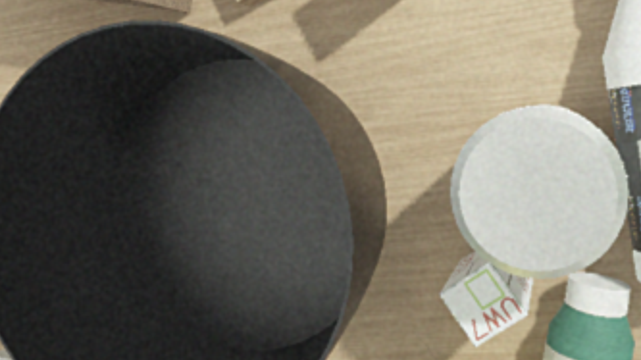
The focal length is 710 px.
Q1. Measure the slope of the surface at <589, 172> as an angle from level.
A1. Approx. 0 degrees

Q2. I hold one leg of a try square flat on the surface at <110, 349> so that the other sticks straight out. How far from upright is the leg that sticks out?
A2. Approx. 84 degrees

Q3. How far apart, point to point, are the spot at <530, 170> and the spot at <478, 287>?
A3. Approx. 7.9 cm

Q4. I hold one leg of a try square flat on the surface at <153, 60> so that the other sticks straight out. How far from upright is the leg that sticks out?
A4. Approx. 83 degrees

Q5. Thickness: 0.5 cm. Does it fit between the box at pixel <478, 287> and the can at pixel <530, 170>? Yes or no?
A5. Yes

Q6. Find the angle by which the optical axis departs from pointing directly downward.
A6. Approx. 20 degrees

